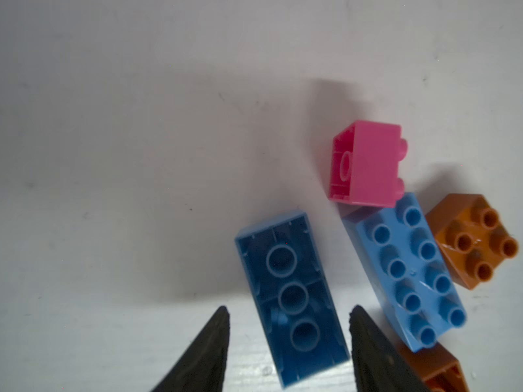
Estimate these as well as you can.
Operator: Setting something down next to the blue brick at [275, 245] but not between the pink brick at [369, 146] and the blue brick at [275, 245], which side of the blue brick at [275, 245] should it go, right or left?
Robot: left
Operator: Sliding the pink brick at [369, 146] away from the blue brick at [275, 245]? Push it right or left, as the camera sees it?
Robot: right
